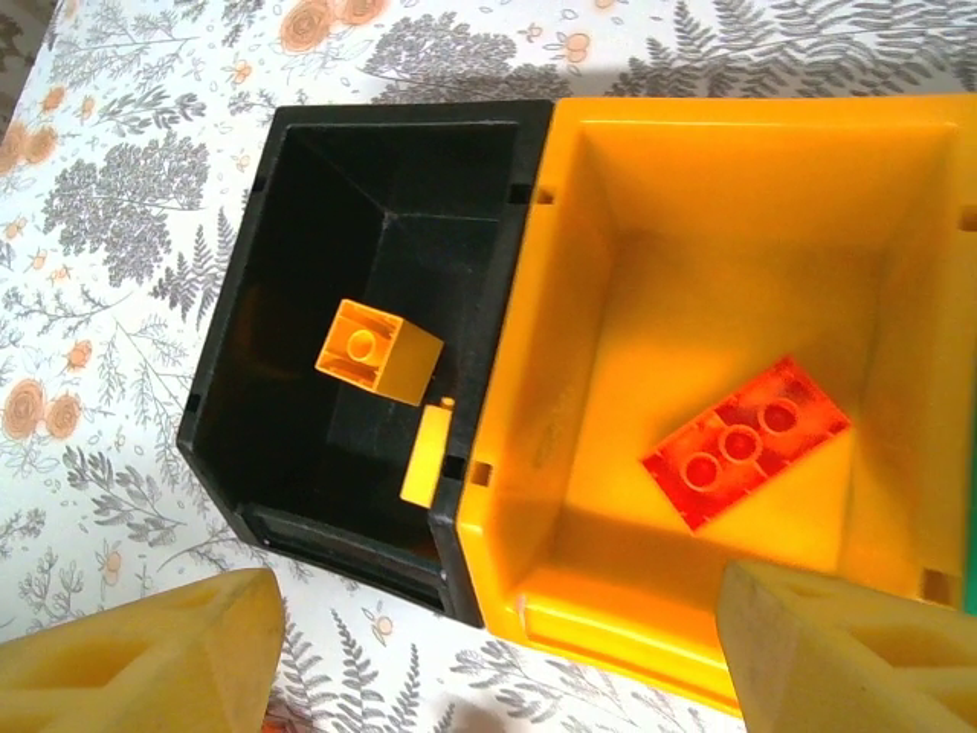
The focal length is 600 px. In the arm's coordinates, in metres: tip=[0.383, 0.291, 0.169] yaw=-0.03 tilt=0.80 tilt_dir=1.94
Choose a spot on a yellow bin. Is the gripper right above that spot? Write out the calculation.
Yellow bin: at (713, 237)
Where the gripper would land: (641, 558)
Gap right in the picture ≈ 0.039 m
Gap up in the picture ≈ 0.123 m
Picture right, in the arm's axes = (cos(yaw), sin(yaw)) = (cos(-0.03), sin(-0.03)) = (1.000, -0.030)
Picture up, in the arm's axes = (-sin(yaw), cos(yaw)) = (0.030, 1.000)
Move = gap right × picture right + gap up × picture up = 0.039 × (1.000, -0.030) + 0.123 × (0.030, 1.000) = (0.043, 0.122) m
Goal = tip + move = (0.383, 0.291) + (0.043, 0.122) = (0.426, 0.413) m
Distance to move = √(0.043² + 0.122²) = 0.129 m
Lined up (within 0.02 m)? 0.129 ≥ 0.02, so no
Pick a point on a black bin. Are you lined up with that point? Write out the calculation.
Black bin: at (391, 209)
Where the gripper would land: (641, 558)
Gap right in the picture ≈ -0.109 m
Gap up in the picture ≈ 0.168 m
Picture right, in the arm's axes = (cos(yaw), sin(yaw)) = (cos(-0.03), sin(-0.03)) = (1.000, -0.030)
Picture up, in the arm's axes = (-sin(yaw), cos(yaw)) = (0.030, 1.000)
Move = gap right × picture right + gap up × picture up = -0.109 × (1.000, -0.030) + 0.168 × (0.030, 1.000) = (-0.104, 0.171) m
Goal = tip + move = (0.383, 0.291) + (-0.104, 0.171) = (0.279, 0.462) m
Distance to move = √((-0.104)² + 0.171²) = 0.200 m
Lined up (within 0.02 m)? 0.200 ≥ 0.02, so no
